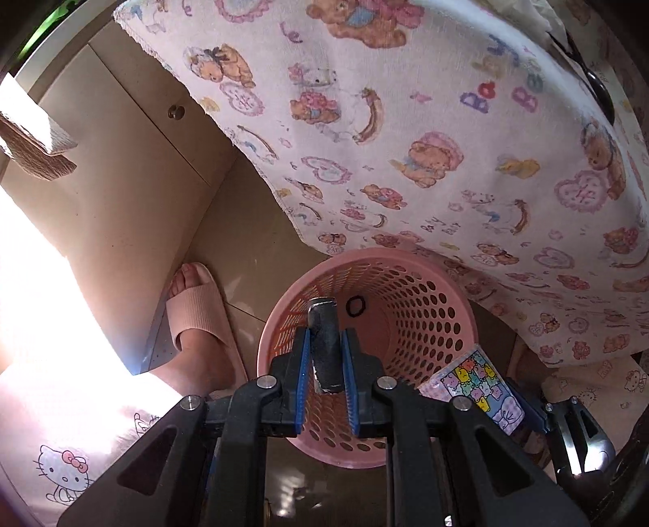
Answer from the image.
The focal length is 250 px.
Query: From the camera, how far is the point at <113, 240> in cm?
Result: About 22.1 cm.
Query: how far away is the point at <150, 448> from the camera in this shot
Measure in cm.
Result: About 4.4 cm.
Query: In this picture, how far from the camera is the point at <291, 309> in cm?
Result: About 25.5 cm.
